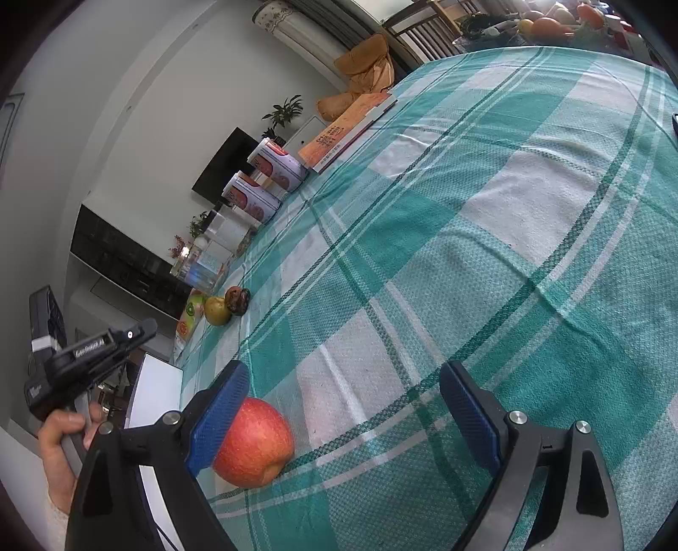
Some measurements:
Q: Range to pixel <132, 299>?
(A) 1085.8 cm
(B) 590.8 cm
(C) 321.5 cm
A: (C)
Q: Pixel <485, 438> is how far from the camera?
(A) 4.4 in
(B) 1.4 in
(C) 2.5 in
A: (C)
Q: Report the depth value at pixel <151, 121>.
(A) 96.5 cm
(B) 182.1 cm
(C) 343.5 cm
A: (B)
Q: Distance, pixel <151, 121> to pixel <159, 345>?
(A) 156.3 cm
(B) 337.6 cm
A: (B)
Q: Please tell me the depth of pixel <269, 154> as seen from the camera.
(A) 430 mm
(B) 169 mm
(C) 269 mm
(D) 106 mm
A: (A)
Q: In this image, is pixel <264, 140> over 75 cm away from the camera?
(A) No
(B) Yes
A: (A)
